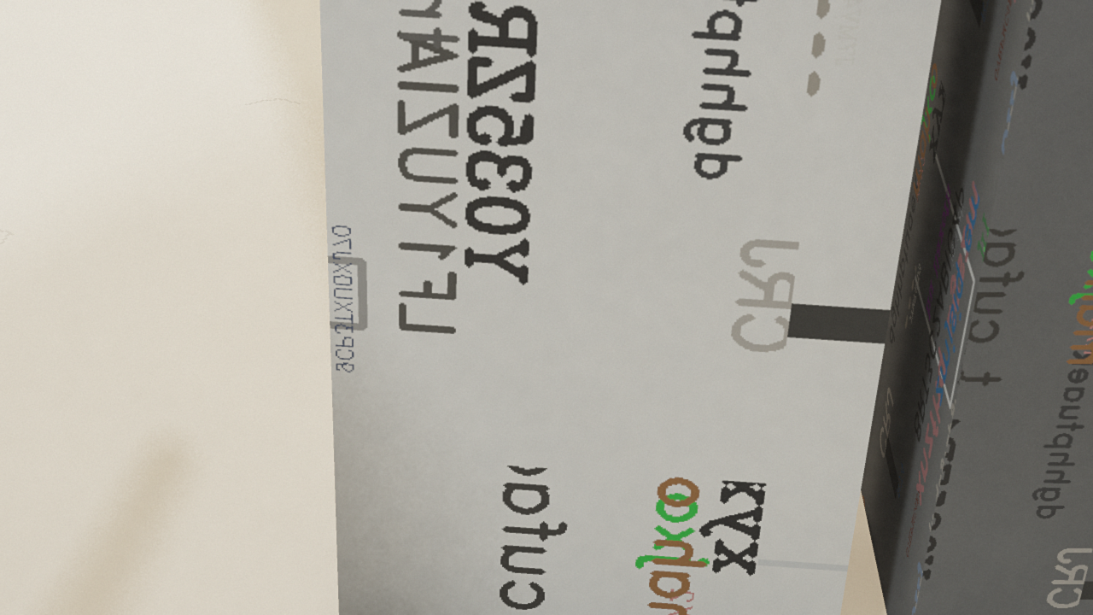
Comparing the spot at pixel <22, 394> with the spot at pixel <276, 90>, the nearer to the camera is the spot at pixel <22, 394>.
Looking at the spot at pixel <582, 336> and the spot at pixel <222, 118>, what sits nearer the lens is the spot at pixel <582, 336>.
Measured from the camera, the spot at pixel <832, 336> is 0.374 meters away.
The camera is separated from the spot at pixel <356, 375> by 0.386 meters.
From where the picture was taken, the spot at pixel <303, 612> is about 0.427 meters away.
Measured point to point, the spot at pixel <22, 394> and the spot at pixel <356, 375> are 0.120 meters apart.
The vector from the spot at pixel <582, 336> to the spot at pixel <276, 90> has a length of 0.222 meters.
